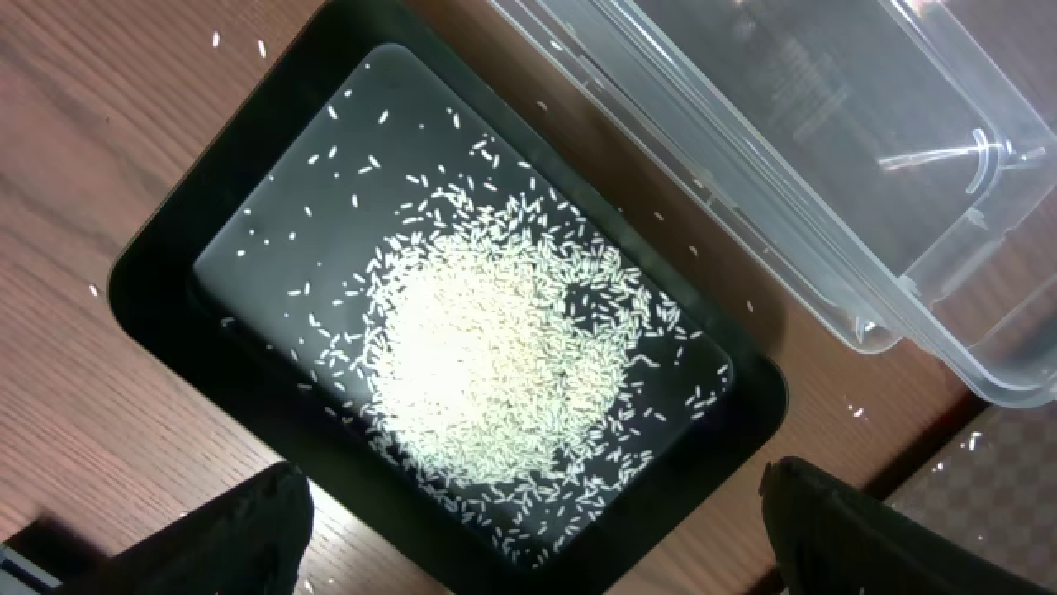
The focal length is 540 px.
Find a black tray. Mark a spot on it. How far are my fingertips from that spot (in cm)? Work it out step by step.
Where the fingertips would meet: pixel (526, 488), depth ≈ 9.5 cm
Black tray: pixel (167, 313), depth ≈ 25.9 cm
Forward = object depth − fingertip depth = 25.9 − 9.5 = 16.4 cm
Right of the fingertips ≈ -17.7 cm
Down from the fingertips ≈ -2.6 cm
Distance = √(forward² + right² + down²) = √(16.4² + (-17.7)² + (-2.6)²) = 24.3 cm
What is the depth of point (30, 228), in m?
0.268
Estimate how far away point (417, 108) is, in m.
0.256
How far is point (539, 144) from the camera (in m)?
0.254
